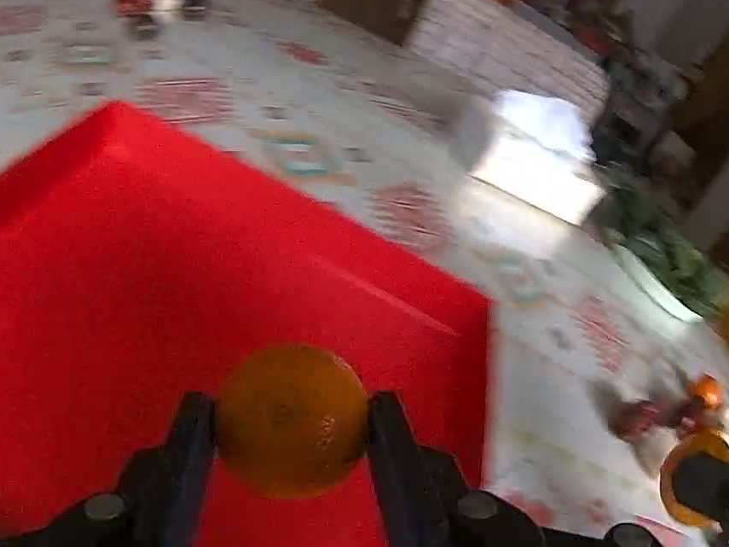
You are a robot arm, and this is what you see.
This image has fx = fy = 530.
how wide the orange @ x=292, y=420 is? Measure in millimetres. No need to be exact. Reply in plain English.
That'd be about 33 millimetres.

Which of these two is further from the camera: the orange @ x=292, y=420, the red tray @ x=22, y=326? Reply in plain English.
It's the red tray.

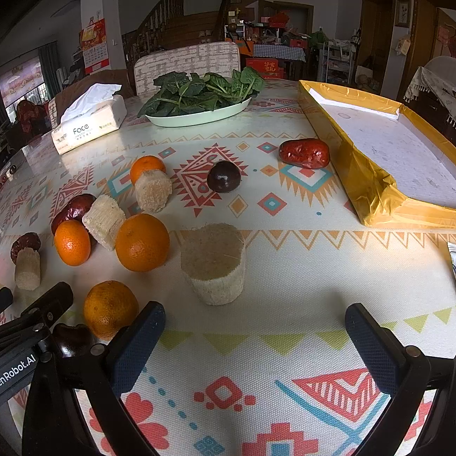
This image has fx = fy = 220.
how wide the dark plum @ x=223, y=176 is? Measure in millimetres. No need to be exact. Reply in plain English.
That'd be about 25 millimetres.

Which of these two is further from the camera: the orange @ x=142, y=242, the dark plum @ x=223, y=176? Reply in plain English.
It's the dark plum.

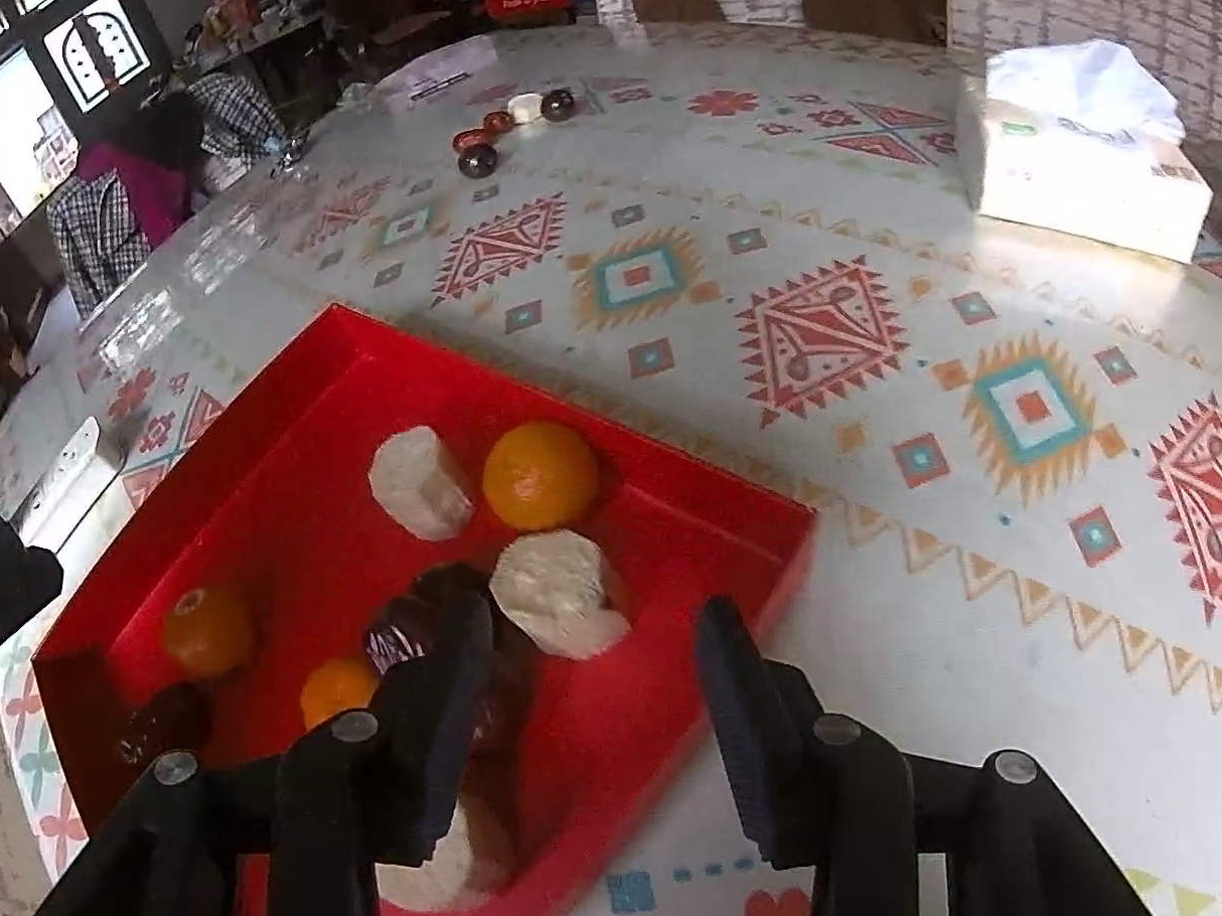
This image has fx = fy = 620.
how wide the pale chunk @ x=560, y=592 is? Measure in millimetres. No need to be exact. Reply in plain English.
That'd be about 31 millimetres.

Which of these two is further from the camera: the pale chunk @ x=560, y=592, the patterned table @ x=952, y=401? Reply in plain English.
It's the patterned table.

